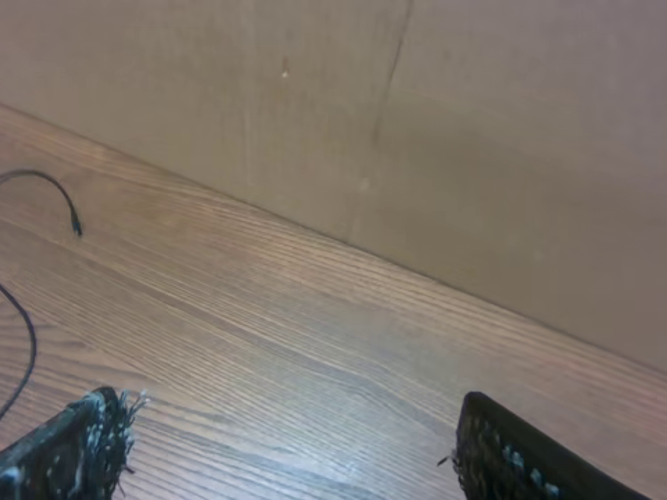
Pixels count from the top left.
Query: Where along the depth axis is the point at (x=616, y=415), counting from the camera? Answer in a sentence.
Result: The distance from the camera to the point at (x=616, y=415) is 51.2 cm.
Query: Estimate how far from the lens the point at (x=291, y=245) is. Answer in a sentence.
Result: The point at (x=291, y=245) sits 58.4 cm from the camera.
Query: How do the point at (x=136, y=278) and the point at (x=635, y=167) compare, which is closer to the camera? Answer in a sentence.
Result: When the point at (x=136, y=278) and the point at (x=635, y=167) are compared by distance to the camera, the closer is the point at (x=635, y=167).
